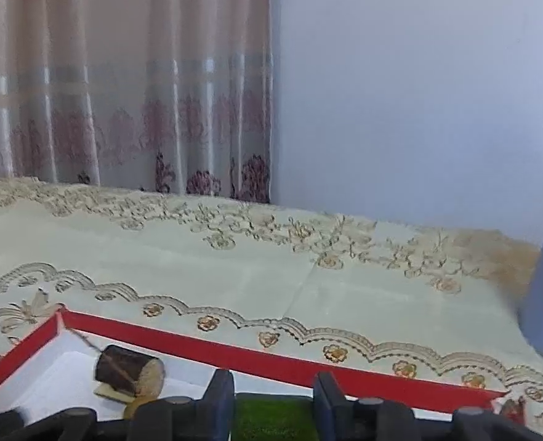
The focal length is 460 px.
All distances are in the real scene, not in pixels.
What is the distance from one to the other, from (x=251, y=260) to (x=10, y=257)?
0.900ft

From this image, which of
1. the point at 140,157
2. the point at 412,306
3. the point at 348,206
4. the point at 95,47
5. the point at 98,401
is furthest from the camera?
the point at 348,206

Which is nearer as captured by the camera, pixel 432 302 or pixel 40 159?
pixel 432 302

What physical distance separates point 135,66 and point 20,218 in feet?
1.95

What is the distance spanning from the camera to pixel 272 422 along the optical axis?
0.12 metres

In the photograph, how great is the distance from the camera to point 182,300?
39.1 cm

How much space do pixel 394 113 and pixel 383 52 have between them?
15.8cm

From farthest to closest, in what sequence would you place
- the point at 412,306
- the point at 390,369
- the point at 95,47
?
the point at 95,47, the point at 412,306, the point at 390,369

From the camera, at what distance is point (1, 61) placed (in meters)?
0.79

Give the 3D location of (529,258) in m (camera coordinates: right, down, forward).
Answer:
(0.304, 0.038, 0.479)

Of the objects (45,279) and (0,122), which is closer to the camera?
(45,279)

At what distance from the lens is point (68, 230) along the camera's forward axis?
52.1 centimetres

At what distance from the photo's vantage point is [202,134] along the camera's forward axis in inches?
49.19

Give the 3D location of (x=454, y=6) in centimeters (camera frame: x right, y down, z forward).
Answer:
(41.4, -50.3, 91.8)

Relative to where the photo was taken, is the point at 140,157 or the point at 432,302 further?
the point at 140,157

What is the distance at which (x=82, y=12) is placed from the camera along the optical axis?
87.6 centimetres

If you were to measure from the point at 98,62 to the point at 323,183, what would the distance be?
685mm

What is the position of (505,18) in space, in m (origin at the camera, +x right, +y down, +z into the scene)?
(0.512, -0.461, 0.854)

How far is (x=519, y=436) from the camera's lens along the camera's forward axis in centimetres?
6.9

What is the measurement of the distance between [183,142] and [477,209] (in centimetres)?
78.2

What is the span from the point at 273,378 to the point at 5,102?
86.4 centimetres

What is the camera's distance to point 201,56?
3.841ft

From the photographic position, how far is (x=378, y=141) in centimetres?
115.2
